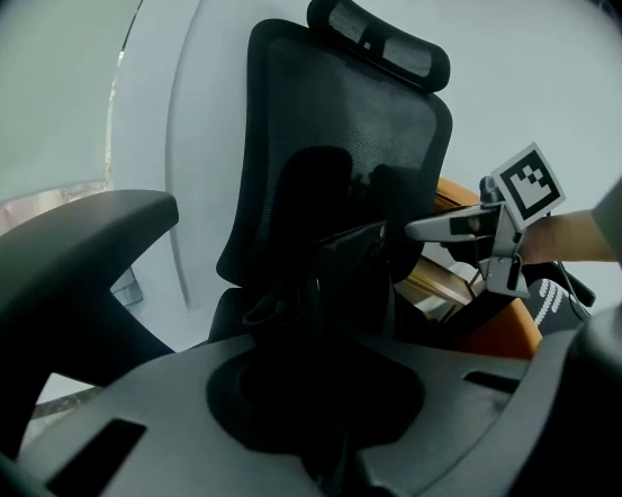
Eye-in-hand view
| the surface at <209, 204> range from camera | 0.298 m. |
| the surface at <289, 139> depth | 0.261 m. |
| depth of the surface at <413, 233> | 0.207 m. |
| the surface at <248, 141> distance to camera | 0.232 m. |
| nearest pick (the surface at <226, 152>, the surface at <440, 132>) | The surface at <226, 152>. |
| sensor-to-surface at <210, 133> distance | 0.245 m. |
